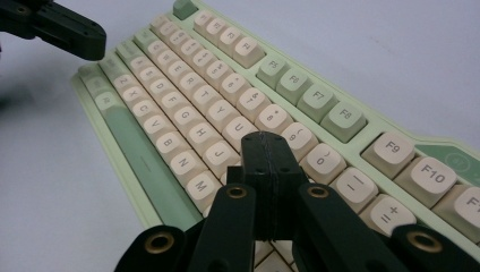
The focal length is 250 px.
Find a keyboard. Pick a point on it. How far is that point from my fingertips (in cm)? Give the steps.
Where the fingertips would meet: pixel (259, 150), depth ≈ 11.2 cm
Keyboard: pixel (194, 85), depth ≈ 17.4 cm
Ahead = object depth - fingertip depth = 17.4 - 11.2 = 6.2 cm
Right of the fingertips ≈ -4.1 cm
Down from the fingertips ≈ -4.2 cm
Total distance = √(ahead² + right² + down²) = √(6.2² + (-4.1)² + (-4.2)²) = 8.5 cm
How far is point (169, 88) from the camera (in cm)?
17.8
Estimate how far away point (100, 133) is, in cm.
17.5
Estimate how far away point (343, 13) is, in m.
0.240
